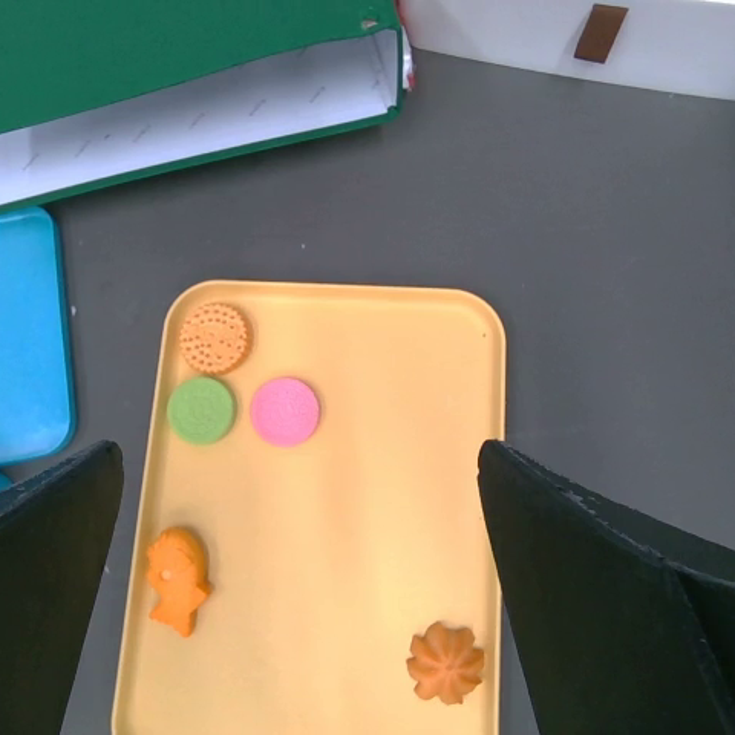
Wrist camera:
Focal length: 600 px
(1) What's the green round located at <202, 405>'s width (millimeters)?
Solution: 45
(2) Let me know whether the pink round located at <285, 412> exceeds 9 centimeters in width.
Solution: no
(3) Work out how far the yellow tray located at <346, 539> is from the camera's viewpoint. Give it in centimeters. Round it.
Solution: 37
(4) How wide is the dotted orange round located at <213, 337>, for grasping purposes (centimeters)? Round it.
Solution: 5
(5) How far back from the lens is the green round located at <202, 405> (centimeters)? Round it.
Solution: 39
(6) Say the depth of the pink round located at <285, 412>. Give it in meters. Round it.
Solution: 0.38
